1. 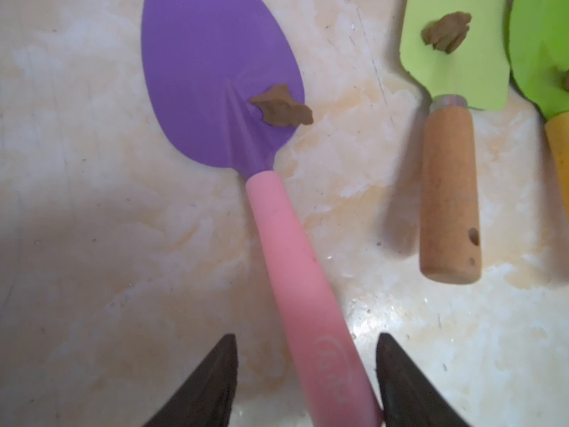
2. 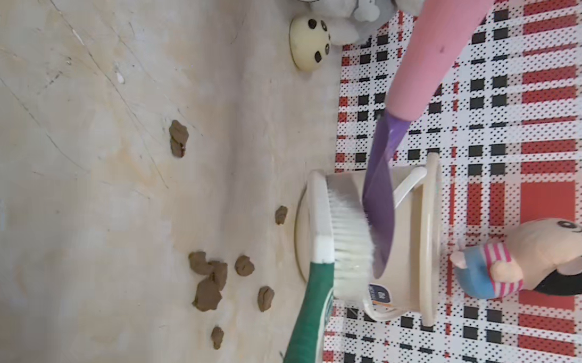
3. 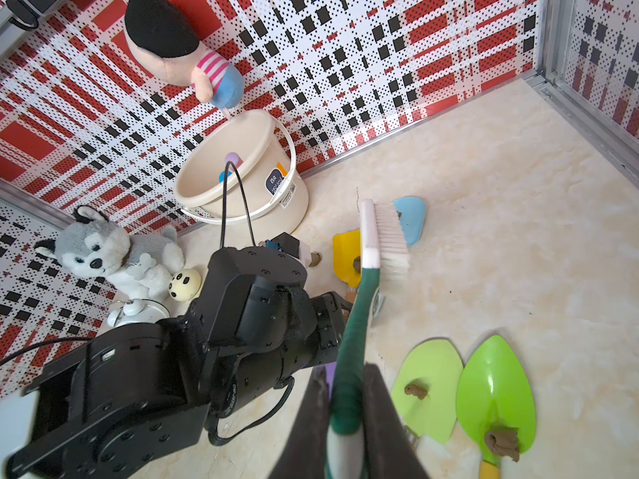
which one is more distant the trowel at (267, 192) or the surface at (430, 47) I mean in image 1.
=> The surface at (430, 47).
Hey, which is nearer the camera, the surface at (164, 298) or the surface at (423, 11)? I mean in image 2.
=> The surface at (423, 11).
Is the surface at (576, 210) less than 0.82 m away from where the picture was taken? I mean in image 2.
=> Yes.
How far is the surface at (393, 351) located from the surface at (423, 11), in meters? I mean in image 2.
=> Roughly 0.61 m.
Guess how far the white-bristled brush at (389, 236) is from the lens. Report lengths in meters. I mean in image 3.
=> Roughly 0.17 m.
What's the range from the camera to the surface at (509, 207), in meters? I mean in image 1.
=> Roughly 0.13 m.
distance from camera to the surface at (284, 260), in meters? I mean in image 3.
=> Roughly 0.23 m.
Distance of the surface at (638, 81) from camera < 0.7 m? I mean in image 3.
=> Yes.
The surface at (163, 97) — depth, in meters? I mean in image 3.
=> Roughly 0.58 m.
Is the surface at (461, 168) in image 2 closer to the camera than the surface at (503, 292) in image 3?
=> No.
